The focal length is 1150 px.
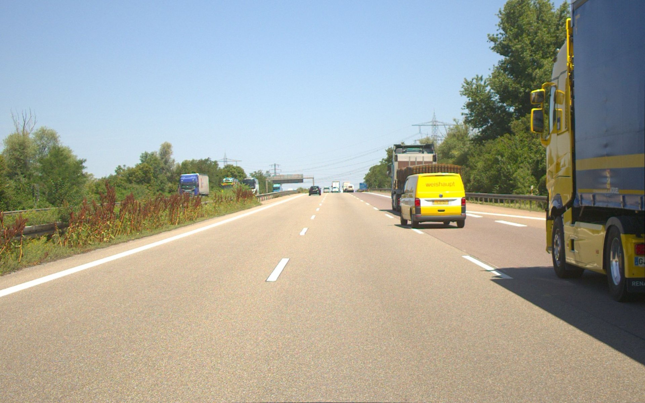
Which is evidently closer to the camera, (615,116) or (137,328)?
(137,328)

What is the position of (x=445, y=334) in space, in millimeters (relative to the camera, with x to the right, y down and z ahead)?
(1252, 1362, 11499)

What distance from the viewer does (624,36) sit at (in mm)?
14002

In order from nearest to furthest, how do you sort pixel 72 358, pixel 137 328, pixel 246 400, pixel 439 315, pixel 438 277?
pixel 246 400
pixel 72 358
pixel 137 328
pixel 439 315
pixel 438 277

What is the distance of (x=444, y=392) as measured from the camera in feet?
27.3

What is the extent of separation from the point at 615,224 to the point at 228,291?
216 inches

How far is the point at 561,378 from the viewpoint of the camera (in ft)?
28.7

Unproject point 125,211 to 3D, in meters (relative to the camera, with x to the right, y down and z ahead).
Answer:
(-6.04, 0.44, 35.61)

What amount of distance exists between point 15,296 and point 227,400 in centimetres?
893

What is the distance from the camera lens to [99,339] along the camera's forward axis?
11436mm

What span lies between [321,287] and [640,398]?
30.1 feet

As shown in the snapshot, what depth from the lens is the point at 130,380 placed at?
8952 mm

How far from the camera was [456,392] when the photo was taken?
326 inches

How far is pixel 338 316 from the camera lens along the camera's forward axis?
43.2 feet

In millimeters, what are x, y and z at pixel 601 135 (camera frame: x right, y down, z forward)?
(3928, -865, 16059)

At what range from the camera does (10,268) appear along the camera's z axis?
69.6ft

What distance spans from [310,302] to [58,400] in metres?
6.75

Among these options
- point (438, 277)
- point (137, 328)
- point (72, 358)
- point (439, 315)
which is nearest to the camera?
point (72, 358)

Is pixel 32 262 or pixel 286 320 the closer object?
pixel 286 320

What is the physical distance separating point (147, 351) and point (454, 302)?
16.7 ft

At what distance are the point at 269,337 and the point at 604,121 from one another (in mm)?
6281

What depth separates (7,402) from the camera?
8.10 meters

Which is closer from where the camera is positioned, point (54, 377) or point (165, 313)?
point (54, 377)
